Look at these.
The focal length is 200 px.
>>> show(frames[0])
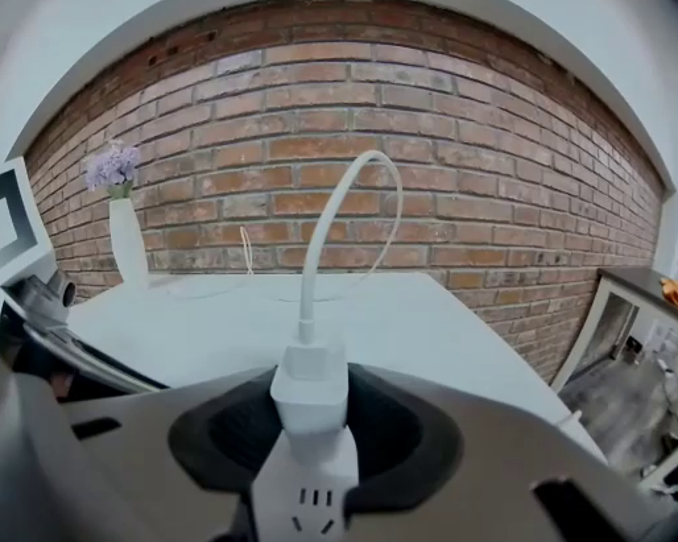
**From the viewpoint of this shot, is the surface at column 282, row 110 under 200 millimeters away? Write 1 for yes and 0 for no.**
0

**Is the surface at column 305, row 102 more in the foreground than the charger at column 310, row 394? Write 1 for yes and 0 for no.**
0

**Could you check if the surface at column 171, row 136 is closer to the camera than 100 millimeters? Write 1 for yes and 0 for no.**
0

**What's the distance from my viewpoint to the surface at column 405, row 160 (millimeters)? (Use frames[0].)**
395 millimeters

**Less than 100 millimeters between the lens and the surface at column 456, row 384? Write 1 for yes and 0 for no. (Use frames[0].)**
0

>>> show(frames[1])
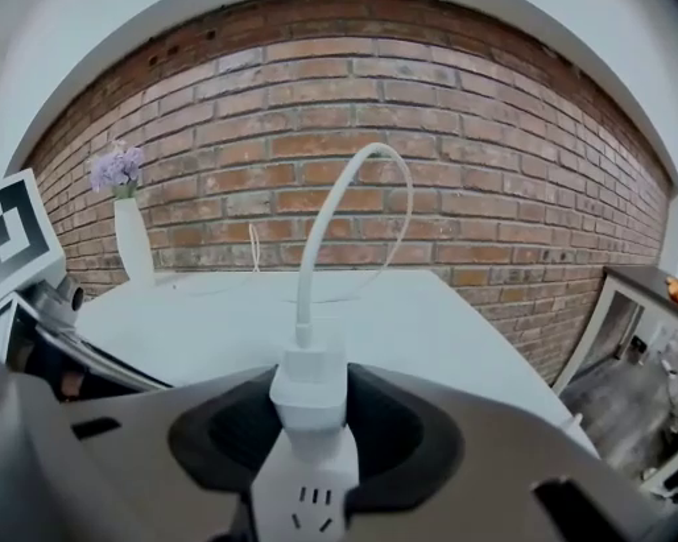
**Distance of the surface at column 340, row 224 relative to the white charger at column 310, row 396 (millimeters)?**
385 millimeters

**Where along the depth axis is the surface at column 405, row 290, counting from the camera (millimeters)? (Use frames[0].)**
380 millimeters

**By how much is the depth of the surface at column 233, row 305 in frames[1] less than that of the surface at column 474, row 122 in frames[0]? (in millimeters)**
58 millimeters

